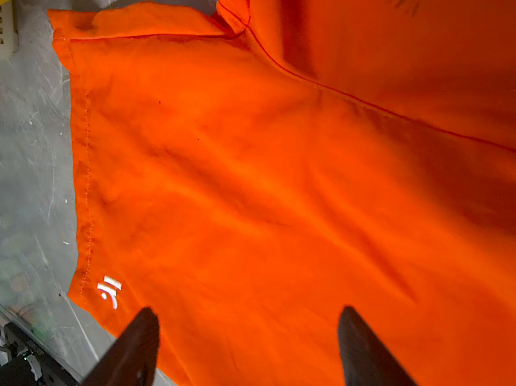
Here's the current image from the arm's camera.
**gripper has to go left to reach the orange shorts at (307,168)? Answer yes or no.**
No

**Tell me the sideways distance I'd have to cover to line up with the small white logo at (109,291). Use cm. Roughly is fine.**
Left: 14 cm

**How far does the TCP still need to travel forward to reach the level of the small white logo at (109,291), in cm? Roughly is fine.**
16 cm

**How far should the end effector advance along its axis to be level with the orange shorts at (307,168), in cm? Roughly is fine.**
8 cm

